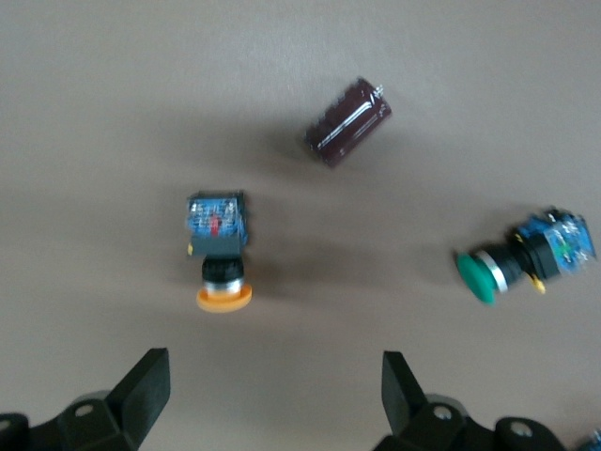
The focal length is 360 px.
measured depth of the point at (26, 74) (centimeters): 23.3
